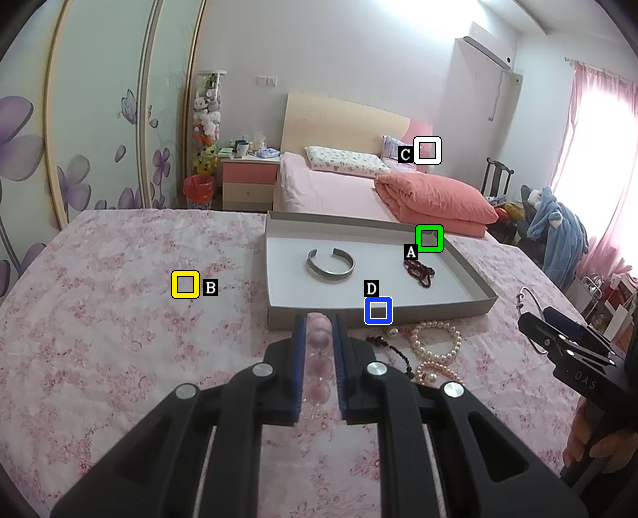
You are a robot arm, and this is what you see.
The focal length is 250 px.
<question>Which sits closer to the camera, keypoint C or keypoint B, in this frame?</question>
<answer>Keypoint B is nearer.</answer>
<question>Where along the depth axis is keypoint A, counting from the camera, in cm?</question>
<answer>The depth is 46.9 cm.</answer>
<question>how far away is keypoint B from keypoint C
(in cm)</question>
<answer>Roughly 262.9 cm in a straight line.</answer>
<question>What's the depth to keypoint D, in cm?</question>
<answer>25.2 cm.</answer>
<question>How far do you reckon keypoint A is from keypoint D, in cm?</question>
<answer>They're about 28.5 cm apart.</answer>
